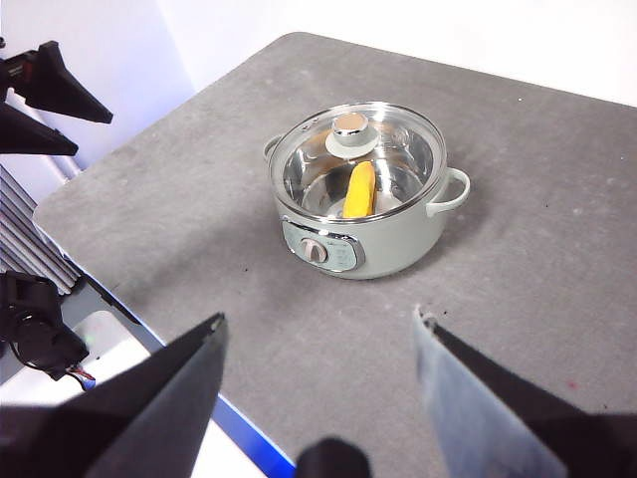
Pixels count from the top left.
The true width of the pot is 24.8cm.
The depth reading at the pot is 56.6cm.
